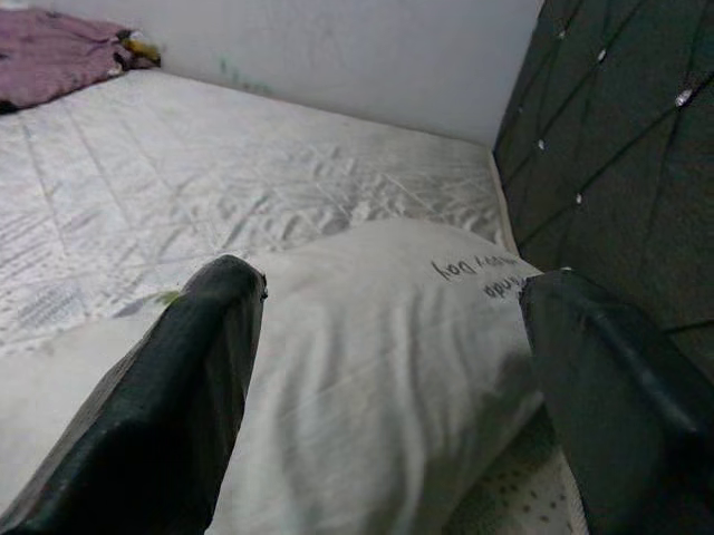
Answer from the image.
The point at (308, 342) is how far from the camera? (Unit: centimetres) Roughly is fine.
35 centimetres.
What distance separates the point at (418, 239) from the camera? (Unit: centimetres) Roughly is fine.
54 centimetres.
How far does the point at (540, 349) lie from the point of view of this shot? (Unit: centimetres) Roughly is fine.
10 centimetres.
The point at (616, 69) closer than the point at (682, 215)? (yes/no)
No.
What's the z-distance of the point at (632, 95) from the camera? (Unit: centimetres) Roughly is fine.
56 centimetres.
